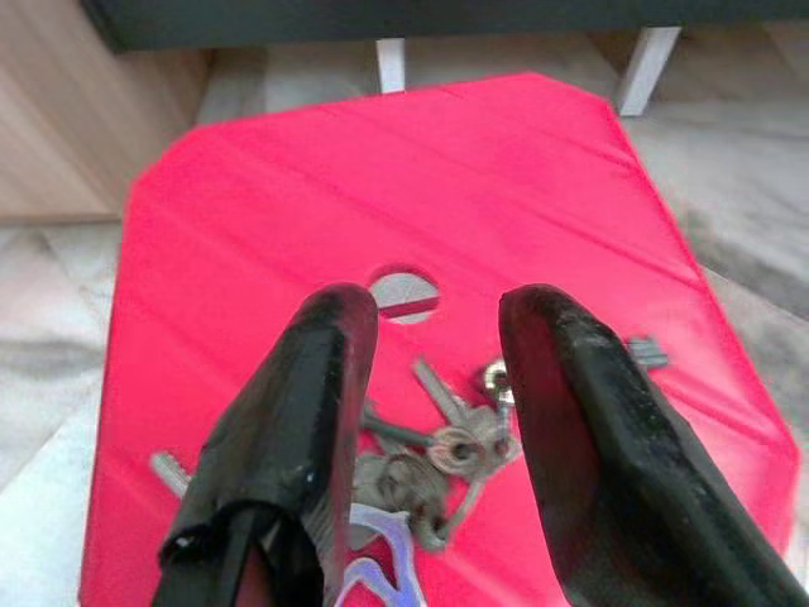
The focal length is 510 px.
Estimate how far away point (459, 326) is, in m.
0.217
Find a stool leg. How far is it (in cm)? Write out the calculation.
Pixel: (655, 43)
Opposite edges: (630, 62), (659, 75)
Span in the image = √((659 - 630)² + (75 - 62)²) = 32 px
True span ≈ 5.0 cm
Distance from the camera = focal length × true span / span in the image = 510 × 5.0 / 32 = 79.7 cm
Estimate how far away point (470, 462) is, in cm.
17.9
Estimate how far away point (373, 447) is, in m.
0.189
